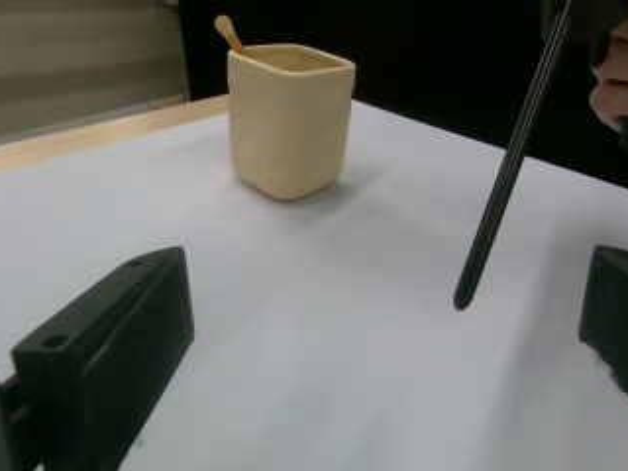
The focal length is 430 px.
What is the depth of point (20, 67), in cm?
125.4
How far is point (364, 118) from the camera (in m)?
0.57
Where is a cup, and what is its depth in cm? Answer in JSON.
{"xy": [289, 83], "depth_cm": 30.2}
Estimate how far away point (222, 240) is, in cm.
31.2
